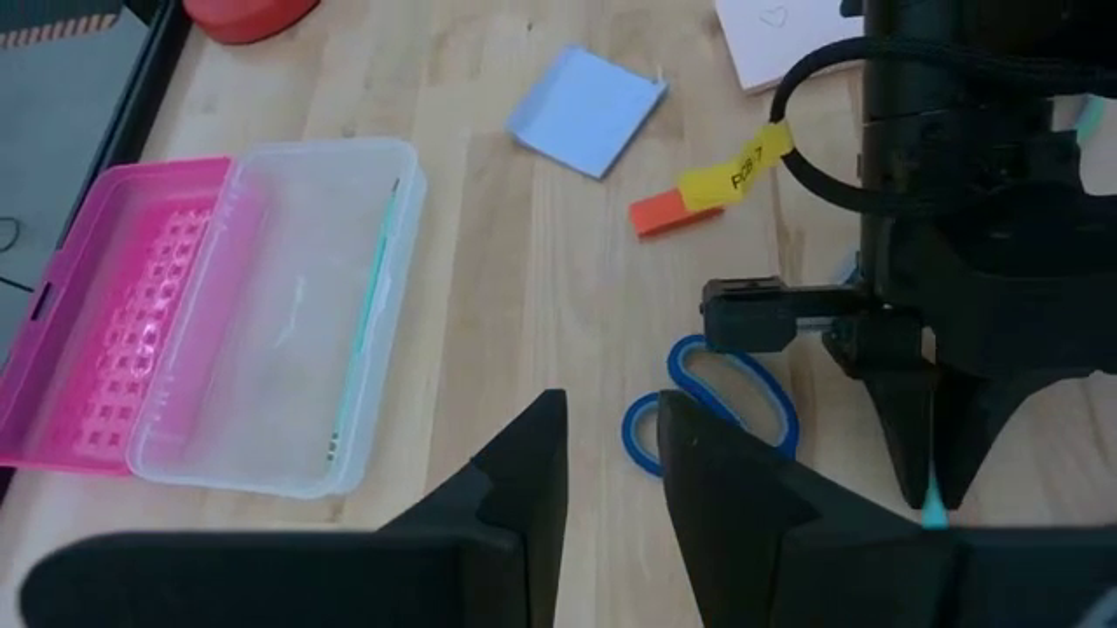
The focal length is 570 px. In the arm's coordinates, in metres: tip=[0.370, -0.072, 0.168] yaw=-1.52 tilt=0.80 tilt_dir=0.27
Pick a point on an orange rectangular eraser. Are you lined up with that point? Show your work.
Orange rectangular eraser: at (657, 215)
Spot straight below the gripper: (666, 511)
Error right in the image ≈ 0.006 m
Error up in the image ≈ 0.157 m
Image right, in the arm's axes = (cos(yaw), sin(yaw)) = (cos(-1.52), sin(-1.52)) = (0.051, -0.999)
Image up, in the arm's axes = (-sin(yaw), cos(yaw)) = (0.999, 0.051)
Move = error right × image right + error up × image up = 0.006 × (0.051, -0.999) + 0.157 × (0.999, 0.051) = (0.157, 0.002) m
New position = tip + move = (0.370, -0.072) + (0.157, 0.002) = (0.527, -0.070) m
Length of the move = √(0.157² + 0.002²) = 0.157 m
Lined up (within 0.02 m)? 0.157 ≥ 0.02, so no
